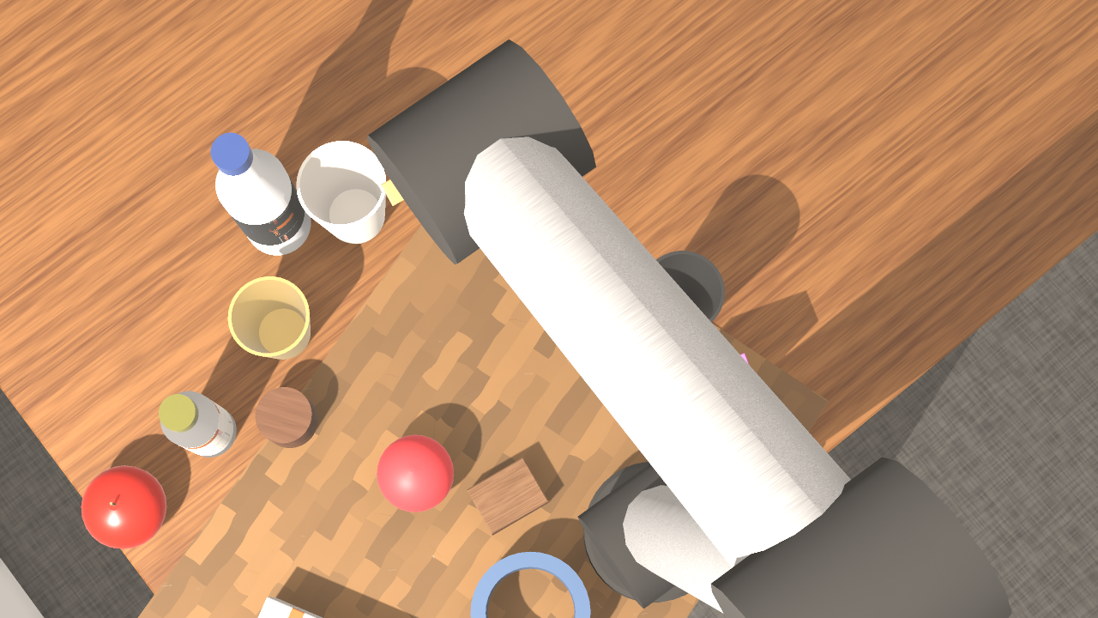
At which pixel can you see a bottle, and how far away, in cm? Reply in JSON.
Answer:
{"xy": [197, 424], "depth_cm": 132.6}

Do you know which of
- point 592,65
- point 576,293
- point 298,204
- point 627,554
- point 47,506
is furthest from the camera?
point 47,506

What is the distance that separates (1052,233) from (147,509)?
0.846 meters

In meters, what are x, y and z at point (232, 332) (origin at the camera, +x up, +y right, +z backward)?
(-0.020, -0.270, -1.376)

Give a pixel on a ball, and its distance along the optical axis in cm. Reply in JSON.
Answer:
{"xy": [415, 473], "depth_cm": 136.5}

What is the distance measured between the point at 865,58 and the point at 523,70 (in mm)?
682

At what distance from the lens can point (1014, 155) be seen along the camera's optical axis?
1490mm

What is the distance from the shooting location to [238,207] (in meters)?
1.323

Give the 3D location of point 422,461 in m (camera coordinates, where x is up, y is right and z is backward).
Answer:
(-0.129, -0.108, -1.368)

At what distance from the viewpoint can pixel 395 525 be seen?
1.422 m

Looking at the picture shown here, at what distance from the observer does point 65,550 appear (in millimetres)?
2141

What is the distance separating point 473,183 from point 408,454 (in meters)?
0.519

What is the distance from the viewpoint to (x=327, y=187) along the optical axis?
144.6 centimetres

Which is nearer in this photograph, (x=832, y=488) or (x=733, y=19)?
(x=832, y=488)

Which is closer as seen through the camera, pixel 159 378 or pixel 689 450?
pixel 689 450

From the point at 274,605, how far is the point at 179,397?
0.200 meters

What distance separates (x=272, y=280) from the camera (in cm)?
138.6

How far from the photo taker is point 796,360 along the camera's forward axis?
1453mm

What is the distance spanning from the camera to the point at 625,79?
150.4 centimetres
